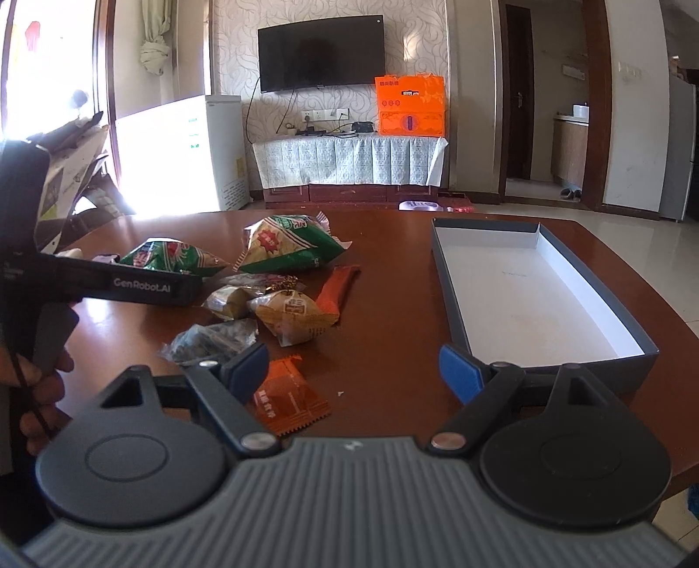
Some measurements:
[INFO] empty grey box position in the image: <541, 301>
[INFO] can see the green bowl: no
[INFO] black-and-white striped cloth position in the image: not found
[INFO] orange packet position in the image: <288, 402>
